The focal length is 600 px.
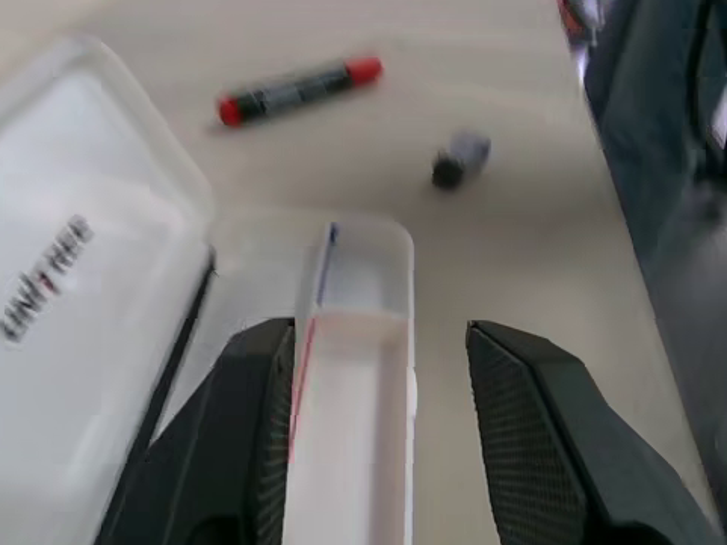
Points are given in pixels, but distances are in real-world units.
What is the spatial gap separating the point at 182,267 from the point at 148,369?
4.9 cm

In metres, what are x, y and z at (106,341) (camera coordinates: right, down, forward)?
(-0.079, 0.021, 0.180)

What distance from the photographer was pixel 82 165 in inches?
7.69

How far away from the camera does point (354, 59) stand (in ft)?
1.415

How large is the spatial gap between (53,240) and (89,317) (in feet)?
0.082

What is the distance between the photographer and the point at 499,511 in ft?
0.286

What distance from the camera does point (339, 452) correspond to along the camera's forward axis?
0.618 feet

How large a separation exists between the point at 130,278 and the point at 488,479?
15.1 cm

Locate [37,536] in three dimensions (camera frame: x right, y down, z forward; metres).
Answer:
(-0.078, 0.063, 0.136)

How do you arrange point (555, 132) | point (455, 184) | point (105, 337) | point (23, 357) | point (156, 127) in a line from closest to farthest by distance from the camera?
point (23, 357)
point (105, 337)
point (156, 127)
point (455, 184)
point (555, 132)

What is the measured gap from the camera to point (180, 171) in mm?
245

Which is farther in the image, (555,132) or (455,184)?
(555,132)

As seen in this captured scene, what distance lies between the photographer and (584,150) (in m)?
0.363

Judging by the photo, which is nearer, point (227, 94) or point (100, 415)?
point (100, 415)

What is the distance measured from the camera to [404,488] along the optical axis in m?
0.176

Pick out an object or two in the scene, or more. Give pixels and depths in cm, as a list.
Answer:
- black-and-red marker (300, 91): 37.2 cm

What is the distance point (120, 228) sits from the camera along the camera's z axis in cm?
20.5

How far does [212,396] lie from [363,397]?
0.449 ft
